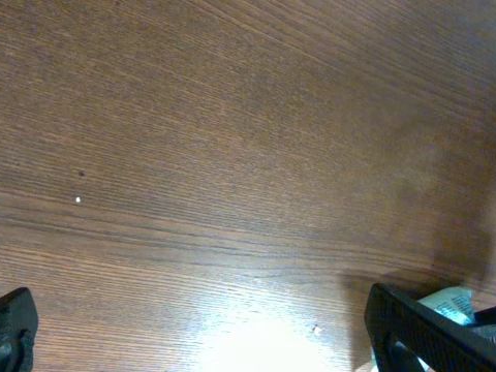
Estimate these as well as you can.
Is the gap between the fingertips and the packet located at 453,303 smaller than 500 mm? yes
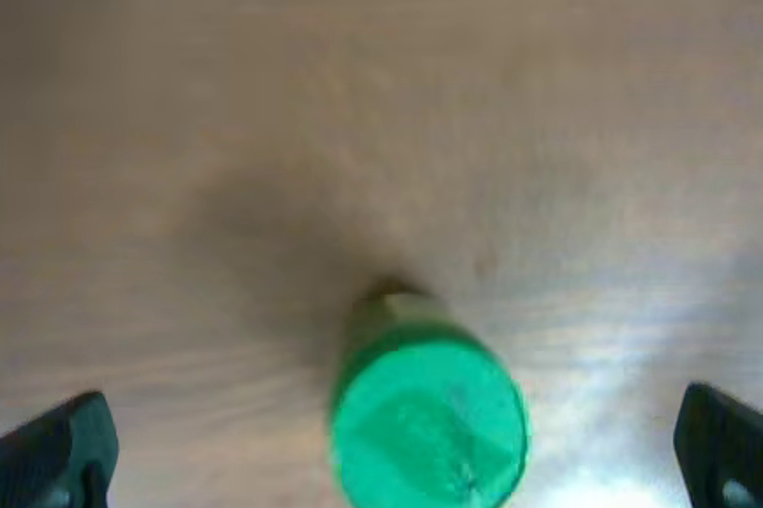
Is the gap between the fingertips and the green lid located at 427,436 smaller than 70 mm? no
